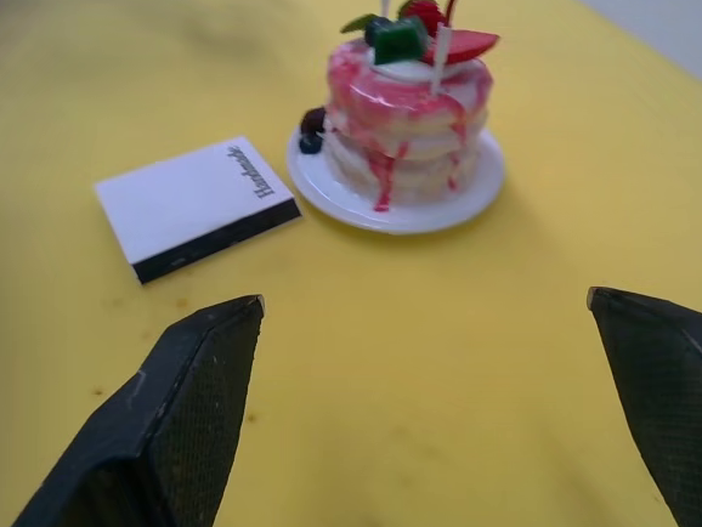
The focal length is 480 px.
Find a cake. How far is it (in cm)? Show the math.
Location: (401, 124)
Edges: (328, 69), (487, 103)
Size in the image = sqrt((487 - 328)^2 + (103 - 69)^2) = 163 px
Real size ≈ 7.7 cm
Distance from the camera = focal length * real size / size in the image = 480 * 7.7 / 163 = 22.7 cm
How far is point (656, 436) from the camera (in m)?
0.08
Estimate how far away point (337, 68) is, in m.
0.22
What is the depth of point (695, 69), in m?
0.40
